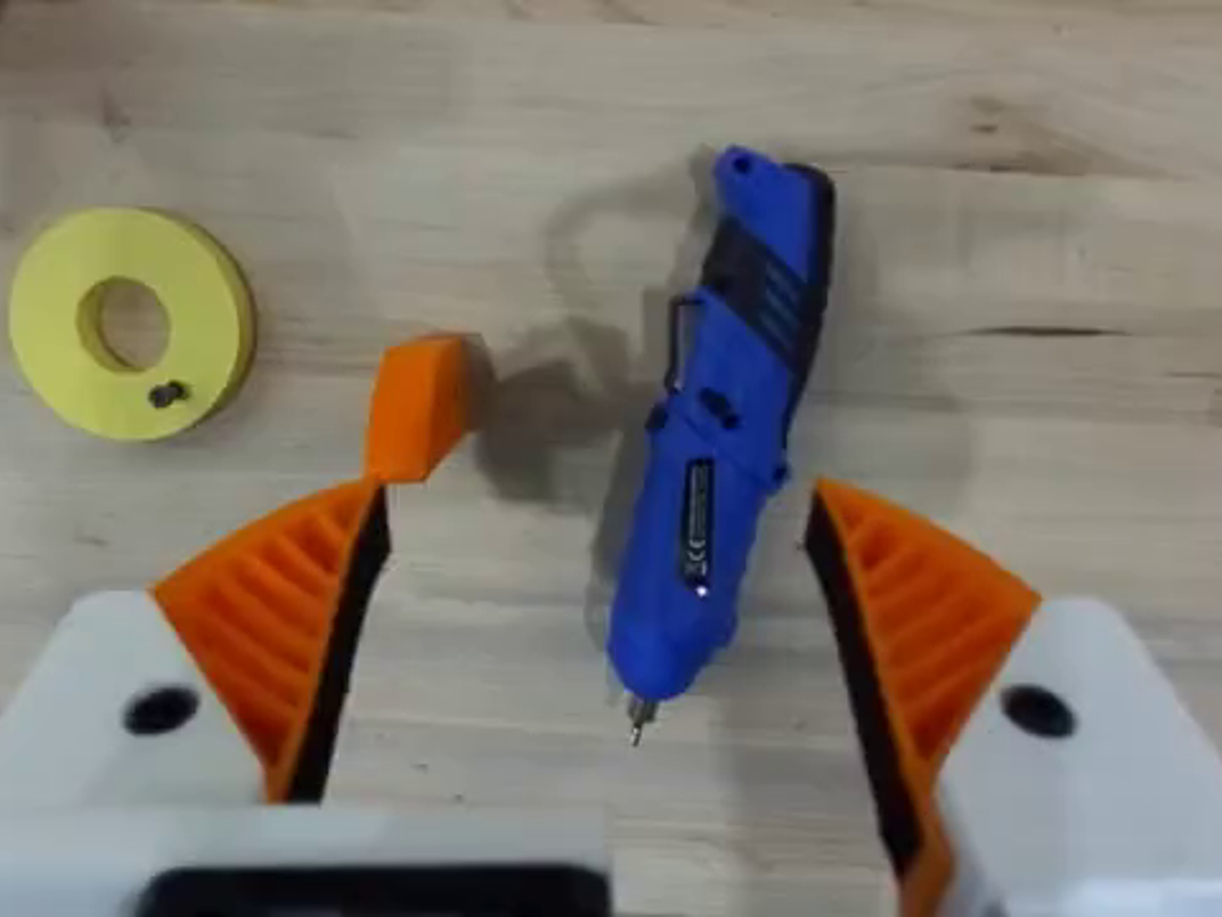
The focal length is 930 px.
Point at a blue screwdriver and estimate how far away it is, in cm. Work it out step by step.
Pixel: (729, 459)
Endpoints: (656, 702), (782, 164)
Size in pixels = sqrt((782 - 656)**2 + (702 - 164)**2) = 553 px
Actual size ~ 20.1 cm
Distance = focal length * actual size / size in pixels = 930 * 20.1 / 553 = 33.8 cm
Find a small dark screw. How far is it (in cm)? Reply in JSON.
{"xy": [164, 396], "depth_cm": 35.4}
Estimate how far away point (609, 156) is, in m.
0.353
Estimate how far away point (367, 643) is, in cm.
39.2
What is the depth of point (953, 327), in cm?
36.2
